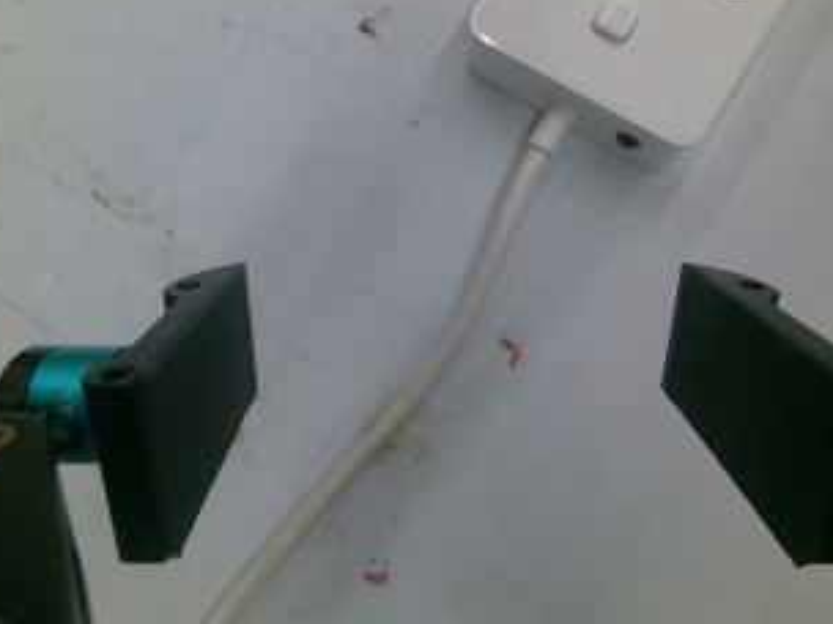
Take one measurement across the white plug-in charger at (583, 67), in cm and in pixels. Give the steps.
Real size ≈ 9.0 cm
Opposite edges: (472, 67), (746, 67)
Apparent size = 746 − 472 = 274 px
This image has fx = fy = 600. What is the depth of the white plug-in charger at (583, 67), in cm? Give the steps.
Depth = focal length × real size / apparent size = 600 × 9.0 / 274 = 19.7 cm
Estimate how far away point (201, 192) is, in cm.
23.5
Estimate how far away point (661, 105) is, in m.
0.190
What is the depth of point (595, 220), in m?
0.218
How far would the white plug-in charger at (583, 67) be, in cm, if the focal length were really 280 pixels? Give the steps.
Depth = focal length × real size / apparent size = 280 × 9.0 / 274 = 9.2 cm
